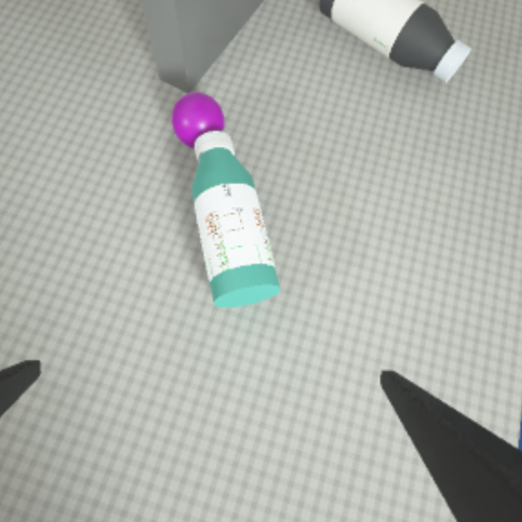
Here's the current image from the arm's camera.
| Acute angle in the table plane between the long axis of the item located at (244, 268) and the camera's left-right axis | 77 degrees |
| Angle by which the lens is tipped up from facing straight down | 21 degrees |
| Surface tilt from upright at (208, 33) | 0 degrees |
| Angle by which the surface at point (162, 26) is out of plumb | 0 degrees |
